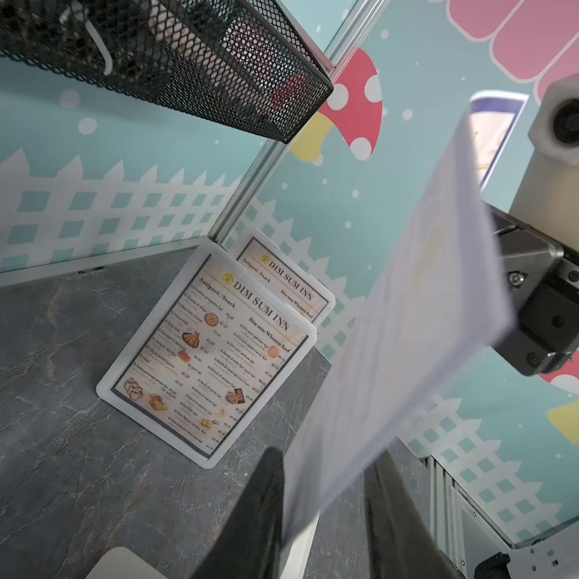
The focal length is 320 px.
How much lateral travel brings the tool tip in line with the menu at (198, 375)?
145 mm left.
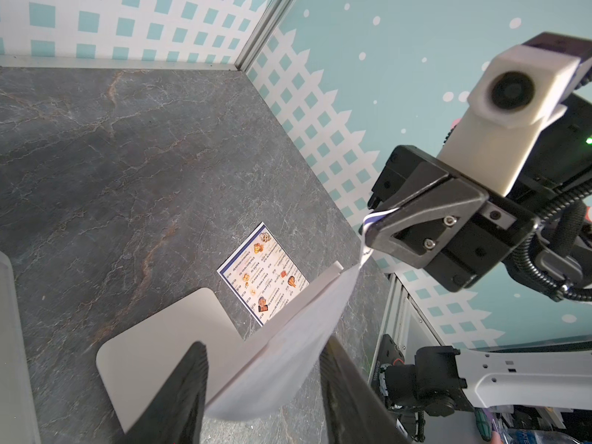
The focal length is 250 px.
How much lateral travel brings the tool tip in line with the menu at (263, 278)?
5 mm right.
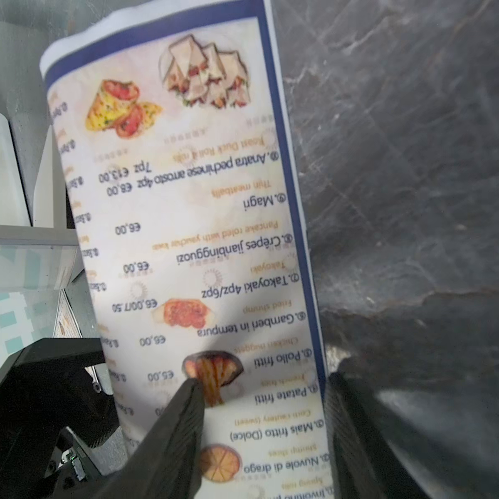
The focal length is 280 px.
How much lateral travel brings the tool tip in line with the menu at (166, 97)?
30 mm left.
